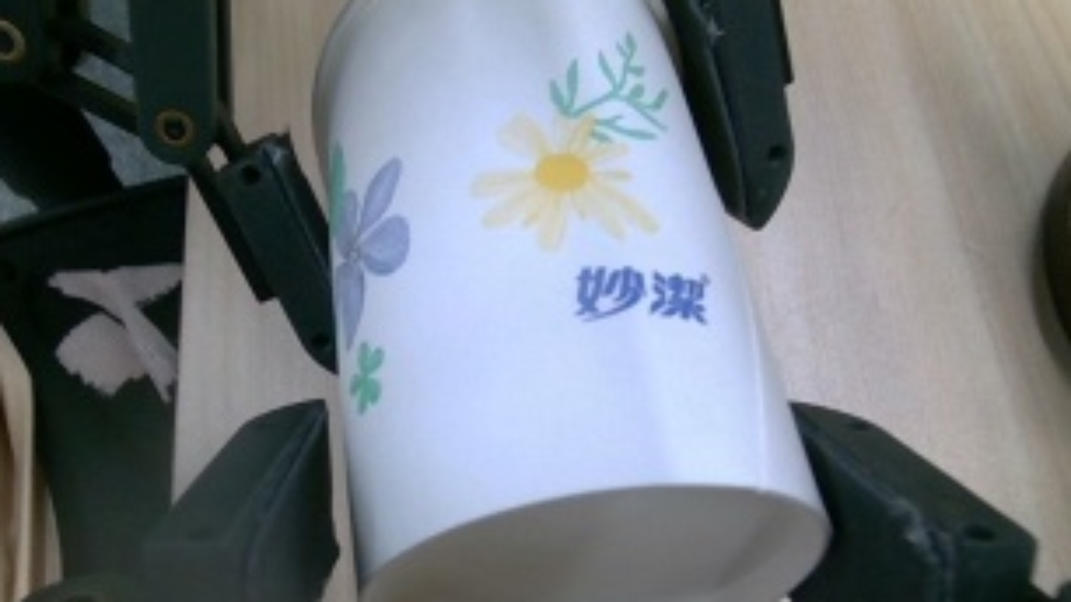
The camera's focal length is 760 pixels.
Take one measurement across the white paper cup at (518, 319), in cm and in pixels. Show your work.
Real span ~ 3.9 cm
Edge pixels: (342, 337), (746, 298)
Apparent span = sqrt((746 - 342)**2 + (337 - 298)**2) = 406 px
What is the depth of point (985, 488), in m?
0.153
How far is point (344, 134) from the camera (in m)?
0.084
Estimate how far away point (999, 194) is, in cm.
17.0
